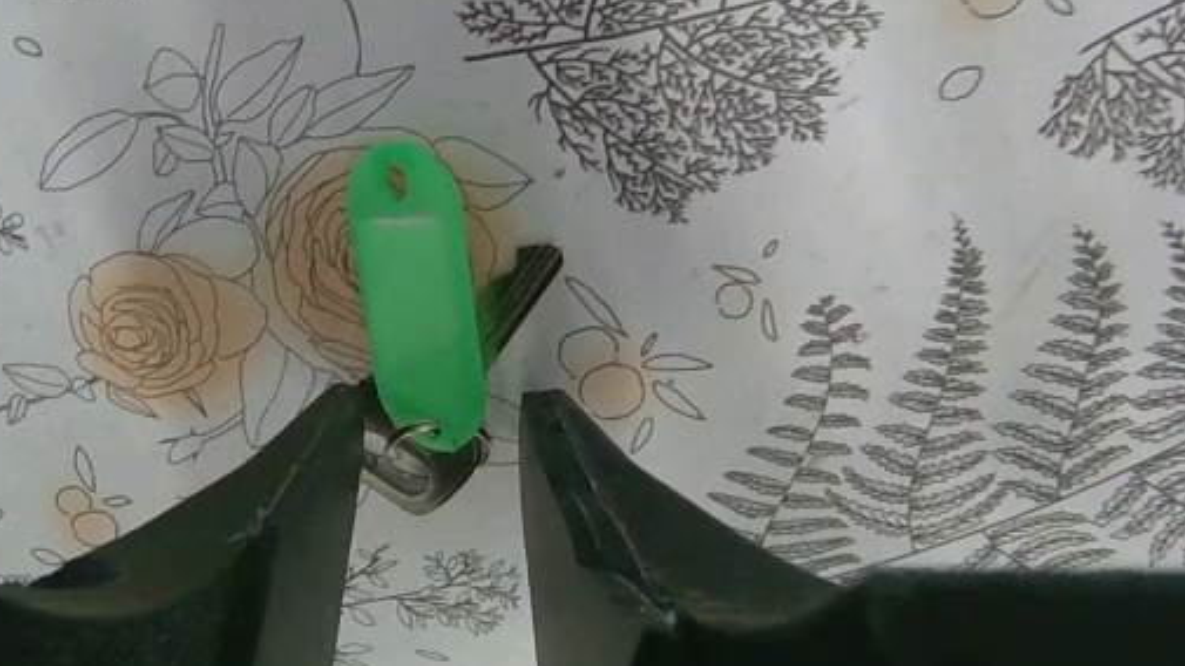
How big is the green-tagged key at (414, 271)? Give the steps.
Real span ~ 4.9 cm
Edges: (397, 140), (438, 452)
Span in pixels = sqrt((438 - 397)**2 + (452 - 140)**2) = 315 px
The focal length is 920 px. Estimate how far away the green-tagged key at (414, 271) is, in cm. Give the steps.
Distance = focal length * real span / span in pixels = 920 * 4.9 / 315 = 14.3 cm
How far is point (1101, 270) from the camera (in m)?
0.14
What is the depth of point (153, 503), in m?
0.16
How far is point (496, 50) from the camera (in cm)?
13.6
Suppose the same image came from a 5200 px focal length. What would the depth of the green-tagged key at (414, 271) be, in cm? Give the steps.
Distance = focal length * real span / span in pixels = 5200 * 4.9 / 315 = 80.9 cm
